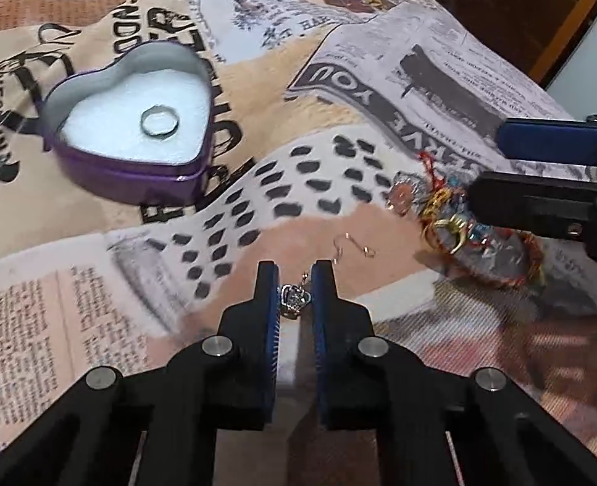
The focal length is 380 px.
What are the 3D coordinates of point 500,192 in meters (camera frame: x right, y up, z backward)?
(0.065, 0.014, -0.109)

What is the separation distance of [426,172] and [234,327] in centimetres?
13.9

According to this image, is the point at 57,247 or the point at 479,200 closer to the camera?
the point at 479,200

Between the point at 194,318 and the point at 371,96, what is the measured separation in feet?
0.507

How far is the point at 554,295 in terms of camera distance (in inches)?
5.71

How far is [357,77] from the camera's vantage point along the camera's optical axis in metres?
0.212

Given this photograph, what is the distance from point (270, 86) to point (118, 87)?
97mm

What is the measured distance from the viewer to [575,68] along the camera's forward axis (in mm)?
887

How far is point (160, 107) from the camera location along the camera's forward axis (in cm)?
18.8

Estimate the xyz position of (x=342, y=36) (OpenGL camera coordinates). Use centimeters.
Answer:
(3.1, 14.1, -23.4)

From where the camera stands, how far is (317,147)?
176mm

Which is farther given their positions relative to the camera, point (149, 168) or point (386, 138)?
point (386, 138)

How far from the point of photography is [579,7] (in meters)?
0.747

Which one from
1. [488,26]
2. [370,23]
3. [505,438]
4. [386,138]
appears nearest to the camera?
[505,438]

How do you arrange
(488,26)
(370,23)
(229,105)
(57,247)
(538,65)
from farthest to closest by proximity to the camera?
1. (488,26)
2. (538,65)
3. (370,23)
4. (229,105)
5. (57,247)

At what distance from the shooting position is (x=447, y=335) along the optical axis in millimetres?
129

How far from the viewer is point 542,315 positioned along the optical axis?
0.136 metres

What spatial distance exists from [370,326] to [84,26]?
427 millimetres

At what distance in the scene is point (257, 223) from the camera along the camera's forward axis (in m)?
0.158

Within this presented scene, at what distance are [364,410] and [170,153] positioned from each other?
0.150 metres

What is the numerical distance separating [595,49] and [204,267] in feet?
4.219

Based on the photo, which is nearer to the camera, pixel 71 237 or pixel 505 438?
pixel 505 438

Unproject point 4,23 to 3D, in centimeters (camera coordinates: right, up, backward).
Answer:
(-32.5, 22.0, -26.7)
